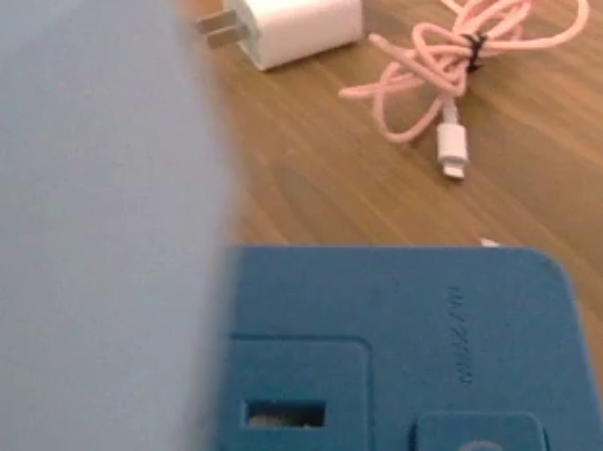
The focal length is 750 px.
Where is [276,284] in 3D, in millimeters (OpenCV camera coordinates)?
(-3, 7, 83)

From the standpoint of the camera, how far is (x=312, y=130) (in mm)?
263

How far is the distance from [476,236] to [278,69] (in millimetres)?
115

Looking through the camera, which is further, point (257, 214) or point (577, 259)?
point (257, 214)

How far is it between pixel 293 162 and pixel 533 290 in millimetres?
173

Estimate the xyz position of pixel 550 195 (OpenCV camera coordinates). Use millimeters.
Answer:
(76, -9, 228)

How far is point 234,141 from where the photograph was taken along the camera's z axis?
10.29 inches

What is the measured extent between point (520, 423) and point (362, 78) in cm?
22.6

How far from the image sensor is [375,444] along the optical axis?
70 mm

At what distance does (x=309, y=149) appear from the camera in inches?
10.04

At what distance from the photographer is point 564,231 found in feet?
0.710

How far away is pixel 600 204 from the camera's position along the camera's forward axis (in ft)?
0.732

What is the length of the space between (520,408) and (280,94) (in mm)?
221

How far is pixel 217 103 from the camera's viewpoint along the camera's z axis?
0.919ft

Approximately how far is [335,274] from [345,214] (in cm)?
14.7

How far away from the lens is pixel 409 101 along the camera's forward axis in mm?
271

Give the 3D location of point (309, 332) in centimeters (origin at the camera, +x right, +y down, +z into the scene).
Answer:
(0.1, 1.1, 7.8)

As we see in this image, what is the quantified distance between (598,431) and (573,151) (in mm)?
186

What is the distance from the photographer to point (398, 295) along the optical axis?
8.2 centimetres
